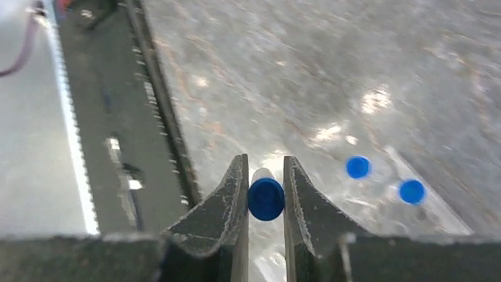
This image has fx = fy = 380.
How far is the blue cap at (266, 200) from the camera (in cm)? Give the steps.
True size ≈ 1.4 cm
Opposite edges: (266, 177), (266, 220)
Size in the image = 220 - 177 = 43 px
Depth = focal length × true size / size in the image = 380 × 1.4 / 43 = 12.4 cm
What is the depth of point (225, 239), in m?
0.072
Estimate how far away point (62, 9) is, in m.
0.518
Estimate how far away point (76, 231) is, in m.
0.416
